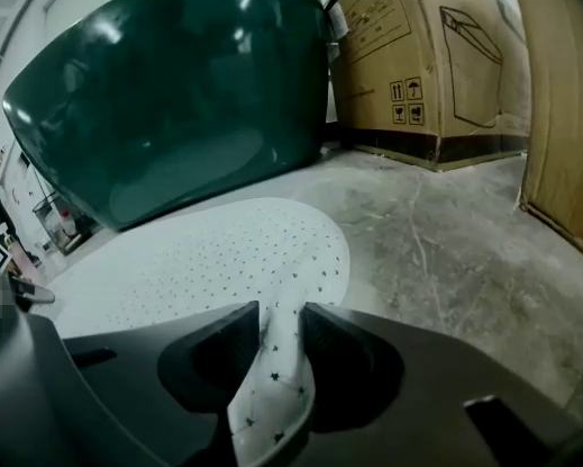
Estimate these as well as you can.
Question: Compute the depth of the bathtub located at x=169, y=88 in camera coordinates. Report lengths in cm. No need to be exact. Don't use digits.
Answer: Twenty-three centimetres.

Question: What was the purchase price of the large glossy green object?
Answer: The photo cannot tell that.

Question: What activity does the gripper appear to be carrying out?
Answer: Gripping and handling a patterned white cloth or mat.

Question: Of the surface at x=257, y=176 and the surface at x=343, y=289, which lies nearer to the camera?
Answer: The surface at x=343, y=289.

Question: How much is the distance from the bathtub located at x=169, y=88 to the surface at x=264, y=131 (cm)? No need to be exact. Don't use digits.
Answer: Twenty-three centimetres.

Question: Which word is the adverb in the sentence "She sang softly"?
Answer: The adverb is "softly".

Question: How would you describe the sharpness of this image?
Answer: The image is somewhat soft, with limited fine detail.

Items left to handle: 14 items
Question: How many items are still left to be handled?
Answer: 14 items

